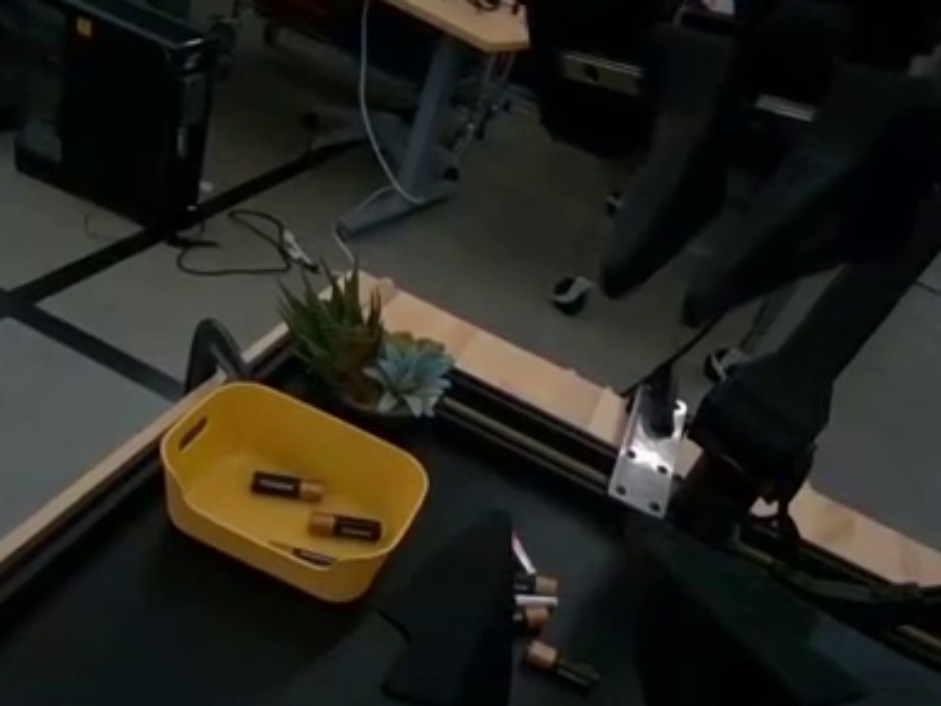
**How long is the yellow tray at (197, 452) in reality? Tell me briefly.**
The longest visible dimension of the yellow tray at (197, 452) is 16.0 centimetres.

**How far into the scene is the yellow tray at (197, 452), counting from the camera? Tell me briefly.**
The camera sees the yellow tray at (197, 452) at a depth of 51.1 centimetres.

